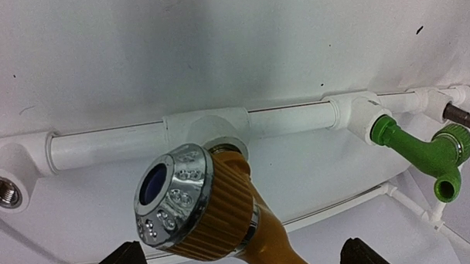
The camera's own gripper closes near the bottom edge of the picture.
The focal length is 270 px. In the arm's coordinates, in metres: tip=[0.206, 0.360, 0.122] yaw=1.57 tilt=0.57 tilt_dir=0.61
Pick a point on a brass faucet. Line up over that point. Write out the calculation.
Brass faucet: pixel (461, 117)
Where the gripper would land: (247, 254)
Offset right in the image ≈ 0.295 m
Offset up in the image ≈ -0.089 m (measured parallel to the ground, though from here the point appears above the landing spot)
Image right, in the arm's axes = (cos(yaw), sin(yaw)) = (cos(1.57), sin(1.57)) = (0.001, 1.000)
Image up, in the arm's axes = (-sin(yaw), cos(yaw)) = (-1.000, 0.001)
Move = offset right × image right + offset up × image up = 0.295 × (0.001, 1.000) + (-0.089) × (-1.000, 0.001) = (0.089, 0.295) m
Goal = tip + move = (0.206, 0.360) + (0.089, 0.295) = (0.295, 0.655) m
Distance to move = √(0.089² + 0.295²) = 0.308 m
Lined up already (within 0.02 m)? 0.308 ≥ 0.02, so no
